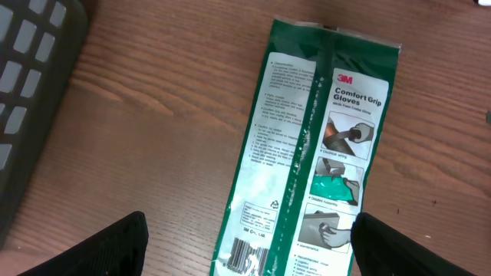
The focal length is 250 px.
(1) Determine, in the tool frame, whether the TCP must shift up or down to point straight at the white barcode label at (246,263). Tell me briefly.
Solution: Move down.
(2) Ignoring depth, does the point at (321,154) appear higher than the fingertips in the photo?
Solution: Yes.
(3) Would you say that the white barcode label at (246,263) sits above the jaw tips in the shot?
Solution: No.
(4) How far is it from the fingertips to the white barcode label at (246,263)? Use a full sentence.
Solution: From the end effector fingertips to the white barcode label at (246,263) it is 6.9 inches.
